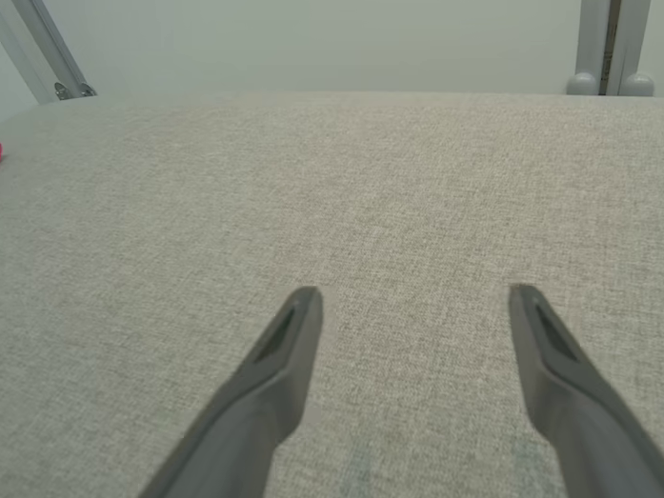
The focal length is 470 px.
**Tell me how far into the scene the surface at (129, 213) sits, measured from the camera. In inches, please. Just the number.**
11.1

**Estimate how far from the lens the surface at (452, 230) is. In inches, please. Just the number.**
8.0

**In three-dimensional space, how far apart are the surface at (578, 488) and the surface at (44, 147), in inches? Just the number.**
17.6

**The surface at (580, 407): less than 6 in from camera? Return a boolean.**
True

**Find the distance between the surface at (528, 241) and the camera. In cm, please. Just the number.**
18.8

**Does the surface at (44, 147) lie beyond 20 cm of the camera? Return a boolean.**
True

